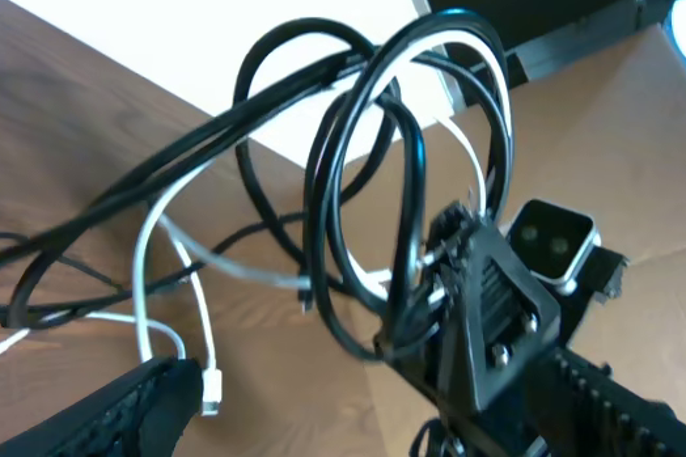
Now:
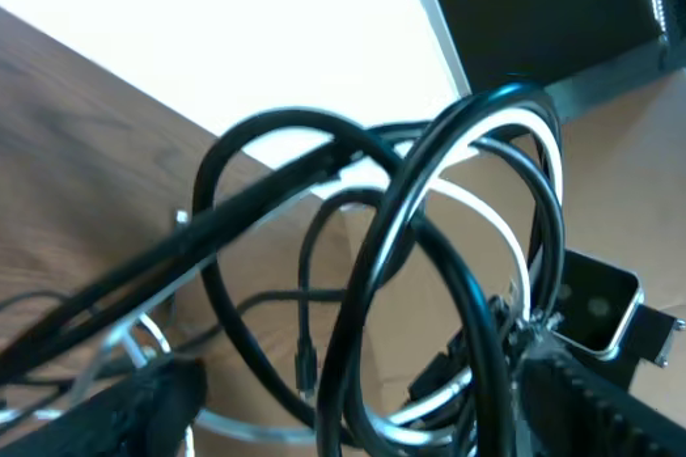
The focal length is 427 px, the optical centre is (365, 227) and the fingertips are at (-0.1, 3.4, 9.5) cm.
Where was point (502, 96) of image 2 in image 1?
[449, 14]
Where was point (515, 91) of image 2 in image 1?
[461, 13]
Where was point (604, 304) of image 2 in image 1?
[563, 243]
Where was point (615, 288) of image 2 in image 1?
[573, 229]
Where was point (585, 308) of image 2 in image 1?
[548, 247]
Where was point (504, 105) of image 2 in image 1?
[450, 24]
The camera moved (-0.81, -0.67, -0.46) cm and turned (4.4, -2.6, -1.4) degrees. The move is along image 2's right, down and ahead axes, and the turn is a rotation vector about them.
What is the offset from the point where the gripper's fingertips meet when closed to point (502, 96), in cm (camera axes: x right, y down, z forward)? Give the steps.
In image 1: (449, 14)
Lens distortion: small
With the camera's turn undone = (449, 14) rotated by (-4.4, 2.6, 1.4) degrees = (471, 54)
Parallax in y = 54 - 96 = -42 px
Pixels from centre = 54 - 227 = -173 px
Depth = (focal length × move down - pixels from centre × move ahead) / parallax = (427 × (-0.67) - (-173) × (-0.46)) / (-42) = (-286.09 - 79.58) / (-42) = -365.67 / (-42) = 8.7 cm
Right of the camera = (x - centre x) × depth / focal length = (502 - 365) × 8.7 / 427 = 2.8 cm
Down from the camera = (y - centre y) × depth / focal length = (96 - 227) × 8.7 / 427 = -2.7 cm
From the fingertips = (right, down, depth) - fingertips = (2.8, -2.7, 8.7) - (-0.1, 3.4, 9.5) = (2.9, -6.1, -0.8) cm
Between the fingers? no
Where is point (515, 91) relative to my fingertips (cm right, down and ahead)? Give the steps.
In image 1: (461, 13)
Lens distortion: small
With the camera's turn undone = (461, 13) rotated by (-4.4, 2.6, 1.4) degrees = (483, 53)
Parallax in y = 53 - 91 = -38 px
Pixels from centre = 53 - 227 = -174 px
Depth = (focal length × move down - pixels from centre × move ahead) / parallax = (427 × (-0.67) - (-174) × (-0.46)) / (-38) = (-286.09 - 80.04) / (-38) = -366.13 / (-38) = 9.6 cm
Right of the camera = (x - centre x) × depth / focal length = (515 - 365) × 9.6 / 427 = 3.4 cm
Down from the camera = (y - centre y) × depth / focal length = (91 - 227) × 9.6 / 427 = -3.1 cm
From the fingertips = (right, down, depth) - fingertips = (3.4, -3.1, 9.6) - (-0.1, 3.4, 9.5) = (3.5, -6.5, 0.1) cm
Between the fingers? no
